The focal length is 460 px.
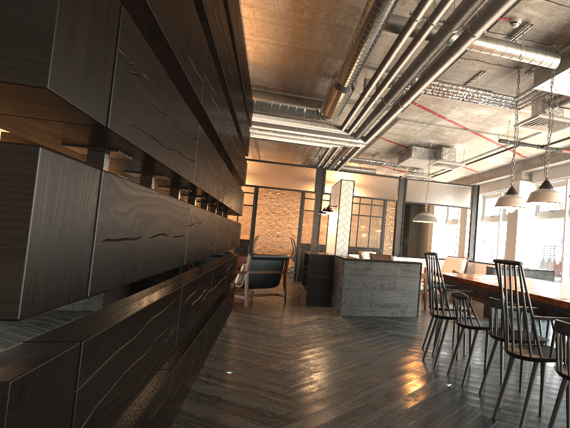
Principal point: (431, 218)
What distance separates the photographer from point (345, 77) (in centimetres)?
491

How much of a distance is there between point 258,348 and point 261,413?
1.70 m

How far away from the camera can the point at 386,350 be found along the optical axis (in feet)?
15.4

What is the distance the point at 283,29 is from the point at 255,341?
312 cm

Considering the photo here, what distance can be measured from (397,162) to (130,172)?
8.62 metres

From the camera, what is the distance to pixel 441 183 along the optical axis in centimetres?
1171

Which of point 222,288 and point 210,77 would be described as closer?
point 210,77

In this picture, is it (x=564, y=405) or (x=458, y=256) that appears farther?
(x=458, y=256)

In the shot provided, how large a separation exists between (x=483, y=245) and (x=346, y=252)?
565 centimetres

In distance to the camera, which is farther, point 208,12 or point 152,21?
point 208,12

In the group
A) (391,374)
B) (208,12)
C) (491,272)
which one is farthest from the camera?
(491,272)

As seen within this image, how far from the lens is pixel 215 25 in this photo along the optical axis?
7.94 feet

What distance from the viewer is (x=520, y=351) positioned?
9.15 ft

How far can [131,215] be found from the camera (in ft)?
4.25

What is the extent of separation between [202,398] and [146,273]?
1.87 metres

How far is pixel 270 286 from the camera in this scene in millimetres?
7392

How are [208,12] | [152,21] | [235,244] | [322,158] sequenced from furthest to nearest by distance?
1. [322,158]
2. [235,244]
3. [208,12]
4. [152,21]

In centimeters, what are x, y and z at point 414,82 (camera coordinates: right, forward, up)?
(-20, 507, 149)

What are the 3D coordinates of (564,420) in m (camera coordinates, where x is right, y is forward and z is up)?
(0.88, 3.06, -1.33)

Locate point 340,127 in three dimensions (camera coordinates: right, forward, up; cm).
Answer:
(-136, 688, 136)

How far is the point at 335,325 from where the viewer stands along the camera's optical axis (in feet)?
19.2

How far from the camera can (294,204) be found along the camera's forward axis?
49.6ft

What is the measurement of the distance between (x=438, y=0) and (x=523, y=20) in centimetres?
78
